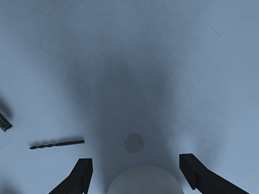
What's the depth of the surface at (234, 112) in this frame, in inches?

About 8 in.

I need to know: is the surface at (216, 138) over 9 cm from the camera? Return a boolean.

True

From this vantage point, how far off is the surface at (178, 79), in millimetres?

About 188 mm.

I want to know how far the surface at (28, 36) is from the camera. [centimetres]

About 18 cm.

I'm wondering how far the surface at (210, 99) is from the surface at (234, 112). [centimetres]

About 3 cm.

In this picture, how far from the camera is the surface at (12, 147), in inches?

About 8 in.

